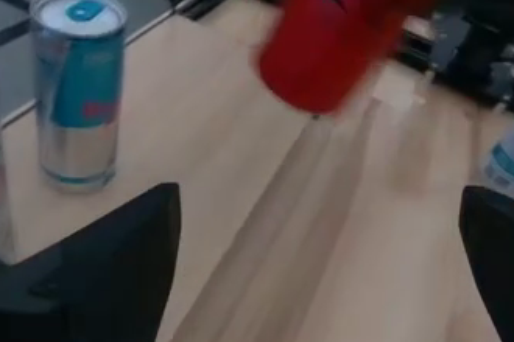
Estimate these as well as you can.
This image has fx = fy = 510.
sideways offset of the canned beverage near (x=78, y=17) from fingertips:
Left 13.1 cm
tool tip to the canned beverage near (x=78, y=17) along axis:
19.5 cm
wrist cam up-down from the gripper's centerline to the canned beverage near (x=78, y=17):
Up 1.6 cm
